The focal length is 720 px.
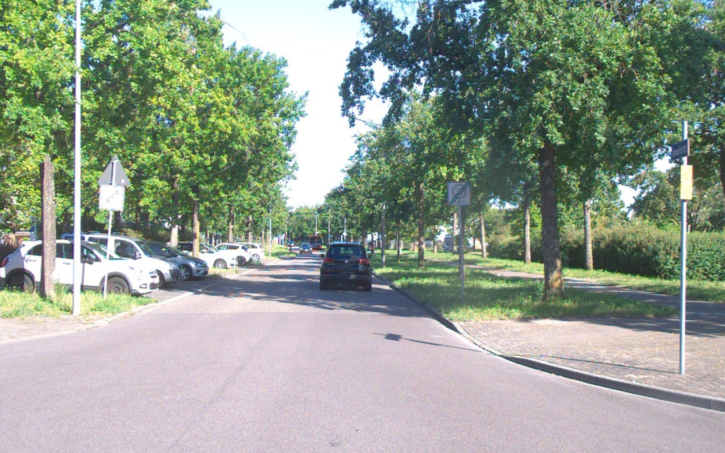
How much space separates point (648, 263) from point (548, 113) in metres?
22.2

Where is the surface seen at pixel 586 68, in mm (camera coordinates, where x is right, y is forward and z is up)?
(4163, 13373, 2805)

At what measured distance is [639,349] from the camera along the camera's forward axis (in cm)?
1078

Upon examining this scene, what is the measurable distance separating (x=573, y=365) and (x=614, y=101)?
309 inches

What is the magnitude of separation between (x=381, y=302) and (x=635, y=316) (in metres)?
7.73

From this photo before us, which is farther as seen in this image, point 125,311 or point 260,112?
point 260,112

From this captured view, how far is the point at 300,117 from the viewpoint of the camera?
33.1m

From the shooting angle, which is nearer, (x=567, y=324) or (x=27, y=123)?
(x=567, y=324)

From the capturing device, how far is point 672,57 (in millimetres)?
13945

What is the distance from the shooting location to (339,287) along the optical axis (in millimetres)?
26882

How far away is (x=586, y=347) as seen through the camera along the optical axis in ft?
36.8

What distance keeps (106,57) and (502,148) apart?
29.3 feet

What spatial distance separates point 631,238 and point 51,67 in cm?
3011

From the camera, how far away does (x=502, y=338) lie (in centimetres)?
1272

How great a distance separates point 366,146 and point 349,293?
51.9ft

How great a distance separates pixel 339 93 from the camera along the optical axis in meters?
18.8

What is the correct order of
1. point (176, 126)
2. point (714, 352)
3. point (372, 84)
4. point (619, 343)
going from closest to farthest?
point (714, 352), point (619, 343), point (372, 84), point (176, 126)

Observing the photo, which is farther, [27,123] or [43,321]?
[27,123]

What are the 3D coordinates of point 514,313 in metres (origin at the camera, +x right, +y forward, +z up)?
(3.20, 15.10, -1.74)

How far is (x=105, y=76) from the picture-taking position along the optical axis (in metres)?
20.1

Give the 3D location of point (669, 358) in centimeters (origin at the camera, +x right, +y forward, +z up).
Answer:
(426, 990, -175)

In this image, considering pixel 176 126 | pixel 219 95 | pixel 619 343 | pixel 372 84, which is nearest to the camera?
pixel 619 343

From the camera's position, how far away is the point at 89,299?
1768 cm
